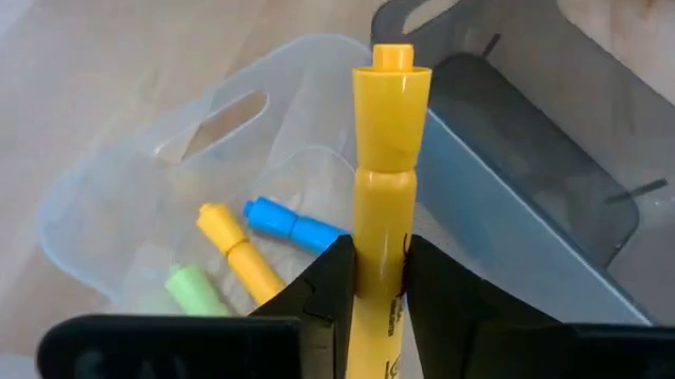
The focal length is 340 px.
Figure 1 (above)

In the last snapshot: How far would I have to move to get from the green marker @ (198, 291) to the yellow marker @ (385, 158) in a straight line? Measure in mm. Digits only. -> 128
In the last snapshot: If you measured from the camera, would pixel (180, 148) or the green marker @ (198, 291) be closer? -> green marker @ (198, 291)
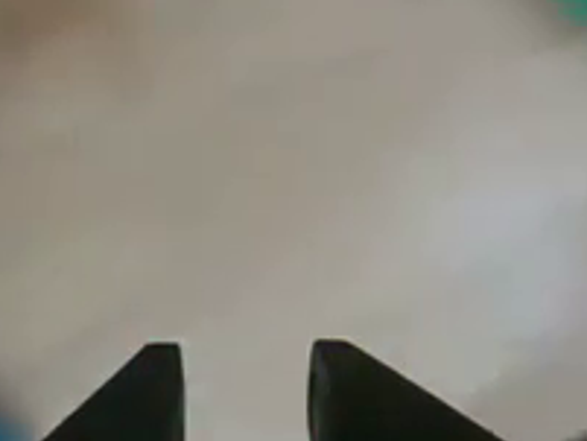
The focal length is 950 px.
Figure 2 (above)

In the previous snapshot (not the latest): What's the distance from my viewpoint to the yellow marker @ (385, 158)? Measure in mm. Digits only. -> 82
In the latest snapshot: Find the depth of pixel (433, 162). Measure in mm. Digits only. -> 249
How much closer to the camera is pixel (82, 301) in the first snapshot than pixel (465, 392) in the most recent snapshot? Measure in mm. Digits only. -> 127
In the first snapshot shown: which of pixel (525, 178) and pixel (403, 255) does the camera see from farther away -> pixel (525, 178)
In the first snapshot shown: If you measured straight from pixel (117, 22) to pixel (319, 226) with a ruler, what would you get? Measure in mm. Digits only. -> 207
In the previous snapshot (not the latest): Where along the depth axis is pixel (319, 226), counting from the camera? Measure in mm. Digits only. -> 185
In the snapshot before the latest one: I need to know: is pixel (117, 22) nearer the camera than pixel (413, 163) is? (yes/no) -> no
